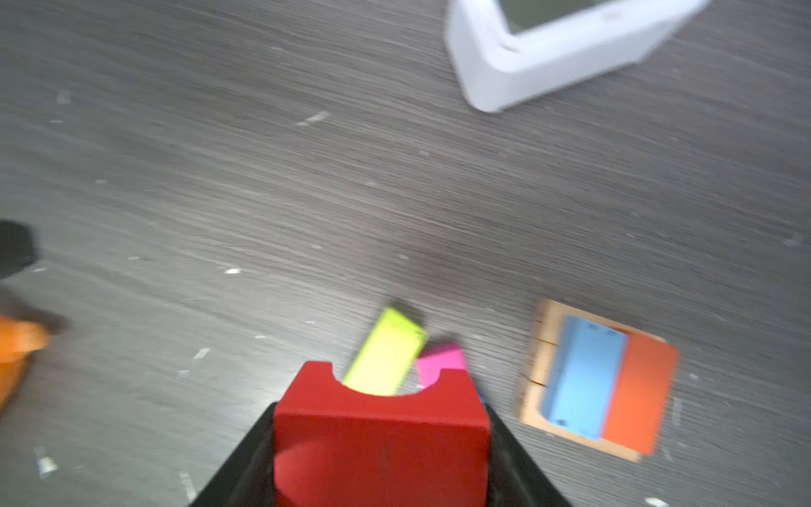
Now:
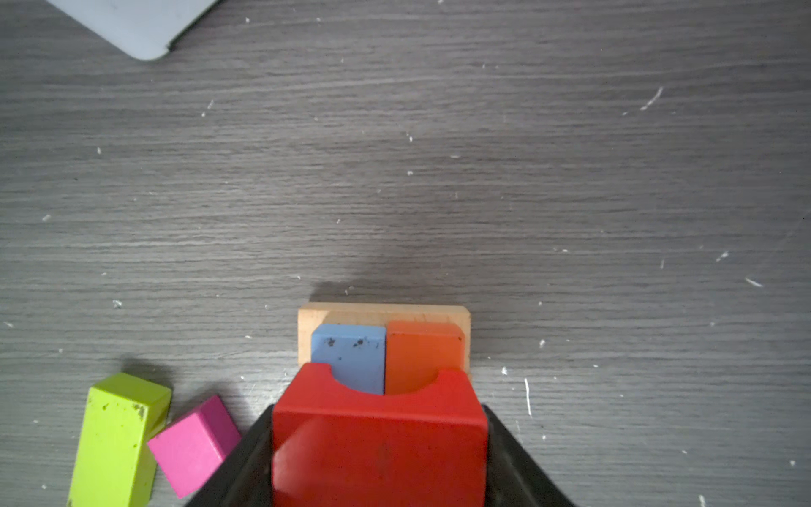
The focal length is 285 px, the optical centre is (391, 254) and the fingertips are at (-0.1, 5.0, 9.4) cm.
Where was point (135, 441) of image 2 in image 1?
[408, 357]
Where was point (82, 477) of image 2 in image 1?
[355, 377]
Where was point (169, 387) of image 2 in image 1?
[421, 327]
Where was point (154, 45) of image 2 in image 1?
[491, 104]
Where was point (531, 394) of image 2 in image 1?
[678, 410]
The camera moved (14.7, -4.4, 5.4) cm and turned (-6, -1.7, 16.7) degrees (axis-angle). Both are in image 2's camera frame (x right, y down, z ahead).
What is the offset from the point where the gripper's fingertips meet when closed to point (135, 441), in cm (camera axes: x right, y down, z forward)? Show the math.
Same point in image 1: (408, 357)
Lens distortion: small
Without the rotation = (408, 357) rotated by (6, 1.7, -16.7) degrees = (440, 315)
Parallax in x = 440 - 135 = 305 px
Pixels from centre = 440 - 391 = 49 px
Depth = (focal length * move right - pixels from centre * move ahead) / parallax = (285 * 14.7 - 49 * 5.4) / 305 = (4189.5 - 264.6) / 305 = 3924.9 / 305 = 12.9 cm
Right of the camera: about -11.7 cm
Down from the camera: about 8.0 cm
Offset = (right, down, depth) - fingertips = (-11.7, 8.0, 12.9) - (-0.1, 5.0, 9.4) = (-11.6, 3.0, 3.5) cm
Between the fingers? no
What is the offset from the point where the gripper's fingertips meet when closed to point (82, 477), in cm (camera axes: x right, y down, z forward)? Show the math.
Same point in image 1: (355, 377)
Lens distortion: small
Without the rotation = (355, 377) rotated by (6, 1.7, -16.7) degrees = (396, 347)
Parallax in x = 396 - 82 = 314 px
Pixels from centre = 396 - 391 = 5 px
Depth = (focal length * move right - pixels from centre * move ahead) / parallax = (285 * 14.7 - 5 * 5.4) / 314 = (4189.5 - 27) / 314 = 4162.5 / 314 = 13.3 cm
Right of the camera: about -14.6 cm
Down from the camera: about 9.9 cm
Offset = (right, down, depth) - fingertips = (-14.6, 9.9, 13.3) - (-0.1, 5.0, 9.4) = (-14.5, 4.9, 3.9) cm
Between the fingers? no
